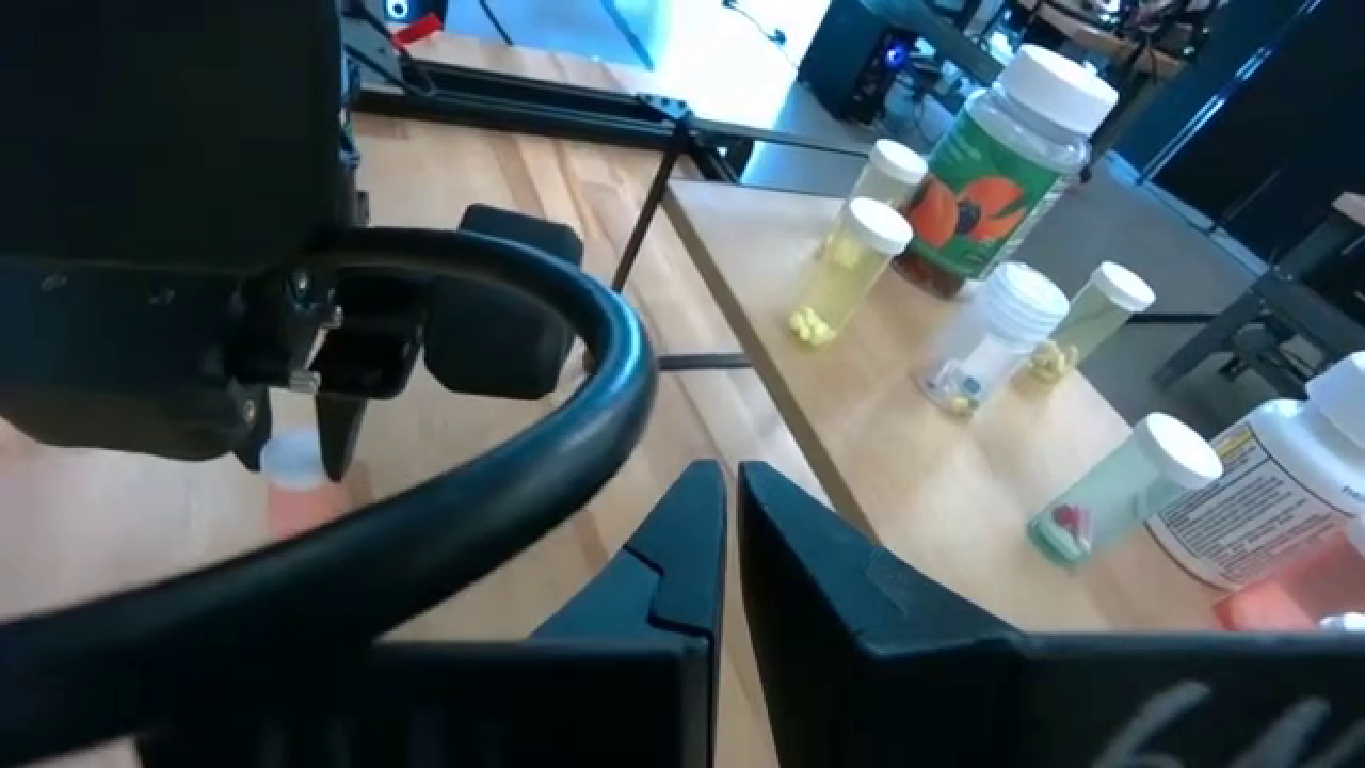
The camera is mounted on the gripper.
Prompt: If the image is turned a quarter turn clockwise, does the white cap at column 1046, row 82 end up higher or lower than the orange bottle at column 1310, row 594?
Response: higher

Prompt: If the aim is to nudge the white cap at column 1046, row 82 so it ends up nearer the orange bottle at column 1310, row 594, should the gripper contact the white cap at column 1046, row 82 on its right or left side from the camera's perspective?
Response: left

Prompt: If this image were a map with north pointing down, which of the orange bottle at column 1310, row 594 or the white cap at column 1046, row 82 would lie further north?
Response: the orange bottle

